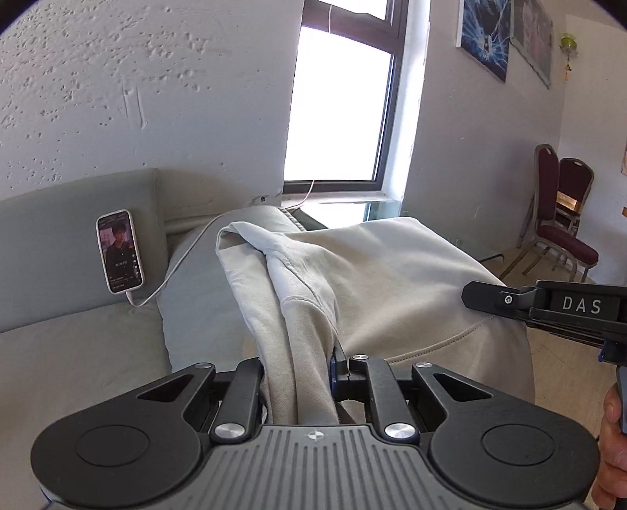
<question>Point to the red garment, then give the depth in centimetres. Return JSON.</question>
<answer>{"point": null, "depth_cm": null}</answer>
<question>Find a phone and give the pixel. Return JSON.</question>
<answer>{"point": [120, 251]}</answer>
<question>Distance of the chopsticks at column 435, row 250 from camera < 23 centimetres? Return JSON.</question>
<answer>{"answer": null}</answer>
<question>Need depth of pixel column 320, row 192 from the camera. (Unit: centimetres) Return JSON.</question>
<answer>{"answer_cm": 98.2}</answer>
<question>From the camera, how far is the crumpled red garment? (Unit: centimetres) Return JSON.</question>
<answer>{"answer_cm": null}</answer>
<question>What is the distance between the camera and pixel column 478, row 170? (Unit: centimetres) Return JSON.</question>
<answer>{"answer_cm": 121.2}</answer>
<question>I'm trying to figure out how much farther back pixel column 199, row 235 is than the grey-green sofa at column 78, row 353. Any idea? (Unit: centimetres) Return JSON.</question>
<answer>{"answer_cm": 22.3}</answer>
